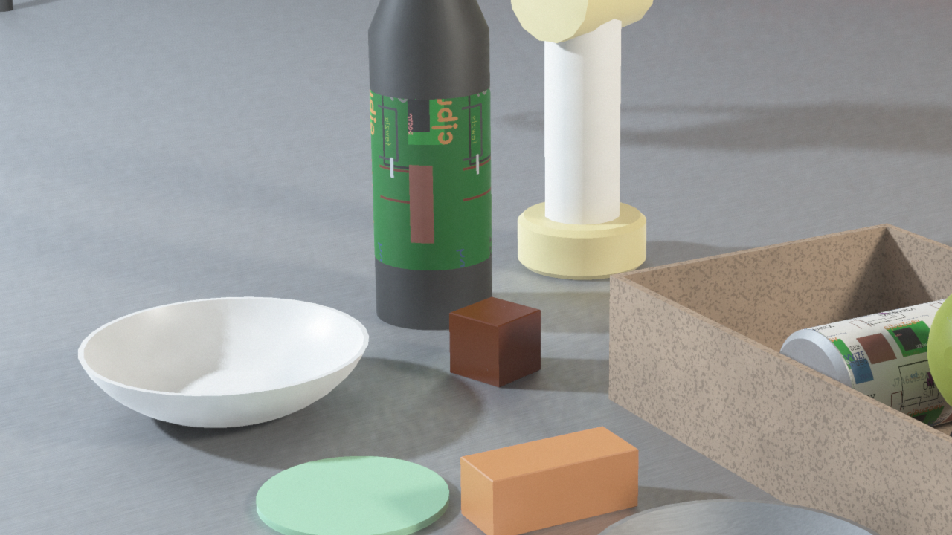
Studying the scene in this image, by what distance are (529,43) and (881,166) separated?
0.61m

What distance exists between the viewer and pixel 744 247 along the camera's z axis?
139.5 centimetres

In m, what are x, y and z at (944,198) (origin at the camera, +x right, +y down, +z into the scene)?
(0.365, -0.054, 1.511)

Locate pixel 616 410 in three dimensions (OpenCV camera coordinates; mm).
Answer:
(80, 81, 1100)

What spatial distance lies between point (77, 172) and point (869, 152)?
0.67 metres

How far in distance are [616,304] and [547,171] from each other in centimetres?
26.3

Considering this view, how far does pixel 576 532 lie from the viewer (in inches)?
37.36

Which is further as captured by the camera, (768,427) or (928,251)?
(928,251)

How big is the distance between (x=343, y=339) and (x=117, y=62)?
992mm

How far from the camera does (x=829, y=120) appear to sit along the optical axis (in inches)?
69.29

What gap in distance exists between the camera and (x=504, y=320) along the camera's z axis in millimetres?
1132

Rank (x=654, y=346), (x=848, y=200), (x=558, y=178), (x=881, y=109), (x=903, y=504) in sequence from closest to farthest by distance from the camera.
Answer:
(x=903, y=504), (x=654, y=346), (x=558, y=178), (x=848, y=200), (x=881, y=109)

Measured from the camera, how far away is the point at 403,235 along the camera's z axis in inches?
47.96

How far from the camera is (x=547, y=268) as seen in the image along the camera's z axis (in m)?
1.33

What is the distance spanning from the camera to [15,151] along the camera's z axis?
1691 millimetres

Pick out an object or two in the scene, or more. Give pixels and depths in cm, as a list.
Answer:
- bowl [224,359]: 116.5 cm

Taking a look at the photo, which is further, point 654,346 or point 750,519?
point 654,346

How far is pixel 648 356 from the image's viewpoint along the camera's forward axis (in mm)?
1071
